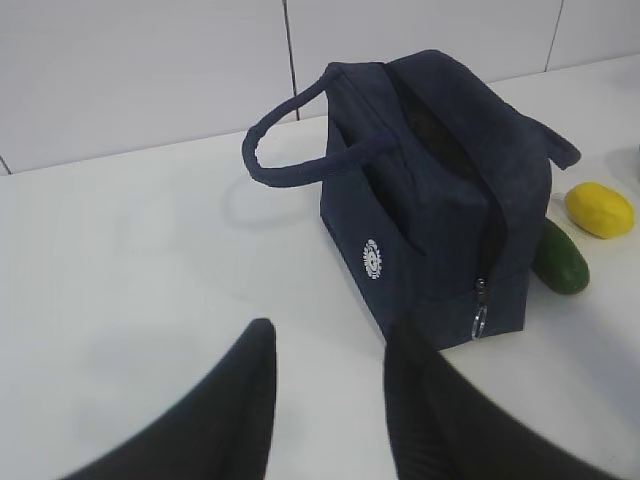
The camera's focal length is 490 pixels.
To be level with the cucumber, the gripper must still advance three hundred twenty-two millimetres.
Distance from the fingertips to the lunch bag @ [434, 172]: two hundred forty-five millimetres.
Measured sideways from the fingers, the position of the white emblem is forty-one millimetres right.
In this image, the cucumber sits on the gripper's right.
